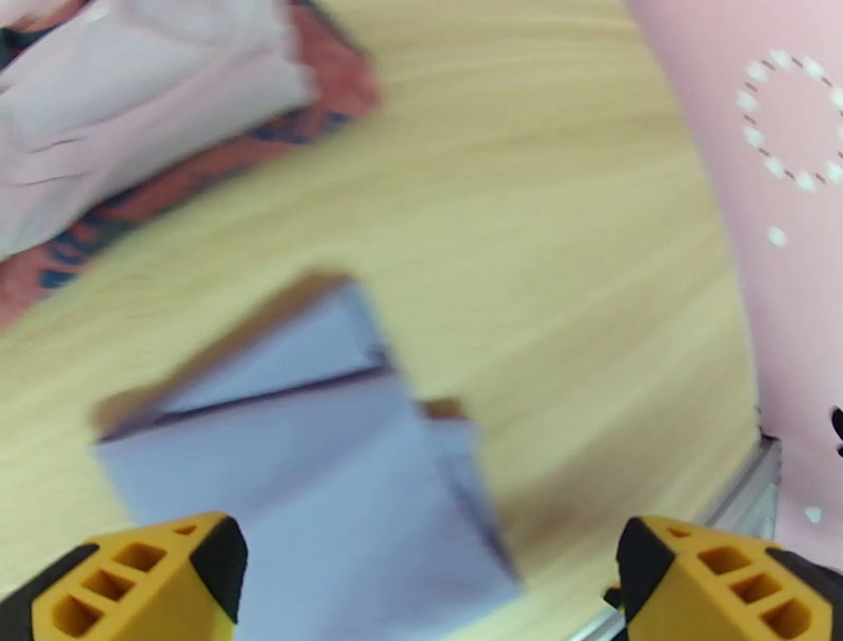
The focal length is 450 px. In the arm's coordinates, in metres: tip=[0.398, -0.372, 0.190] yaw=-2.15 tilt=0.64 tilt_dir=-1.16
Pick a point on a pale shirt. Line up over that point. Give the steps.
Pale shirt: at (137, 83)
Spot straight below the gripper: (320, 428)
Offset right in the image ≈ -0.124 m
Offset up in the image ≈ 0.190 m
Image right, in the arm's axes = (cos(yaw), sin(yaw)) = (cos(-2.15), sin(-2.15)) = (-0.547, -0.837)
Image up, in the arm's axes = (-sin(yaw), cos(yaw)) = (0.837, -0.547)
Move = offset right × image right + offset up × image up = -0.124 × (-0.547, -0.837) + 0.190 × (0.837, -0.547) = (0.227, 0.000) m
Target = tip + move = (0.398, -0.372) + (0.227, 0.000) = (0.625, -0.372) m
Distance to move = √(0.227² + 0.000²) = 0.227 m
Already lined up (within 0.02 m)? 0.227 ≥ 0.02, so no
